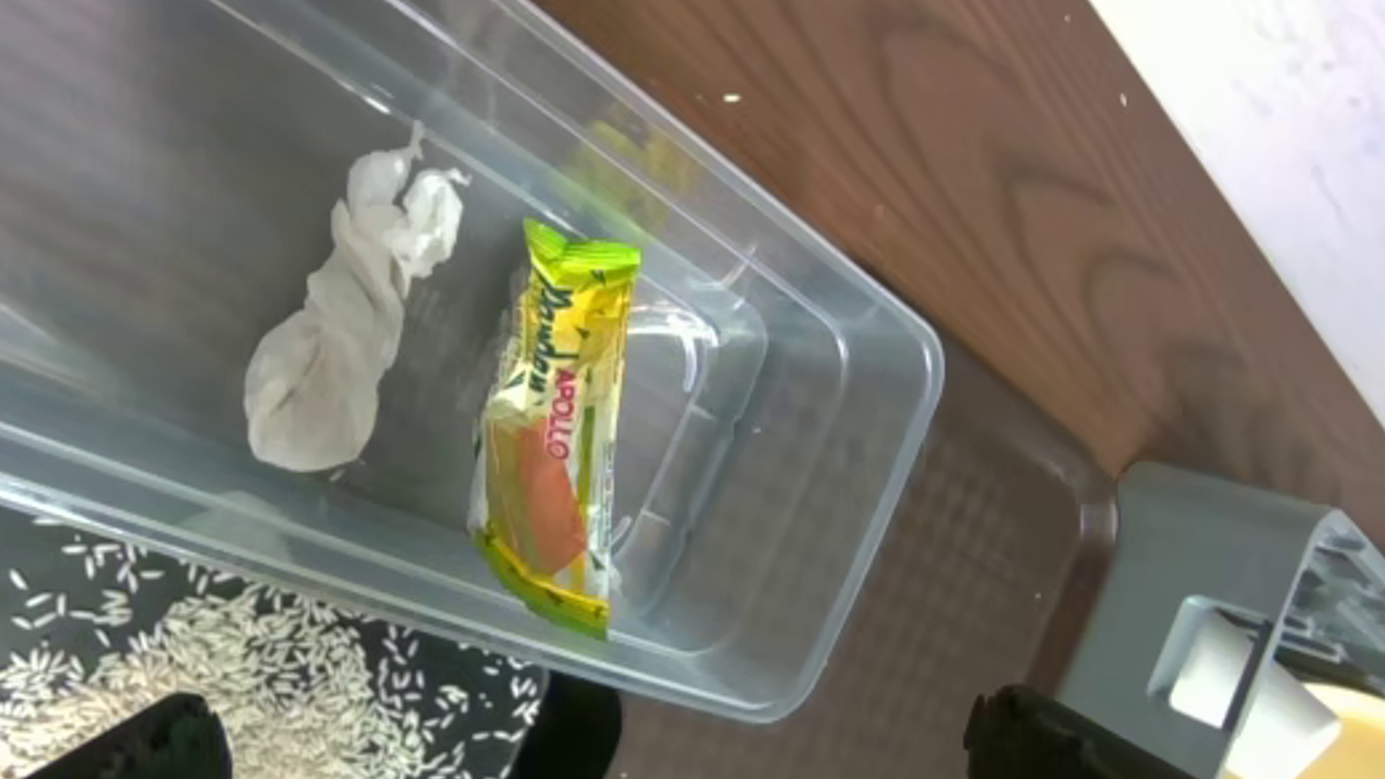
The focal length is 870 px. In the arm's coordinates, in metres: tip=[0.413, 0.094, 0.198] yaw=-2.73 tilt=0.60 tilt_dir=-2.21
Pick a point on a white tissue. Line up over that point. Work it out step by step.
White tissue: pixel (321, 364)
Spot straight below the gripper: (269, 455)
Offset right in the image ≈ 0.016 m
Offset up in the image ≈ 0.025 m
Image right, in the arm's axes = (cos(yaw), sin(yaw)) = (cos(-2.73), sin(-2.73)) = (-0.916, -0.400)
Image up, in the arm's axes = (-sin(yaw), cos(yaw)) = (0.400, -0.916)
Move = offset right × image right + offset up × image up = 0.016 × (-0.916, -0.400) + 0.025 × (0.400, -0.916) = (-0.005, -0.029) m
Target = tip + move = (0.413, 0.094) + (-0.005, -0.029) = (0.408, 0.065) m
Distance to move = √((-0.005)² + (-0.029)²) = 0.029 m
Lined up before the move (within 0.02 m)? 0.029 ≥ 0.02, so no
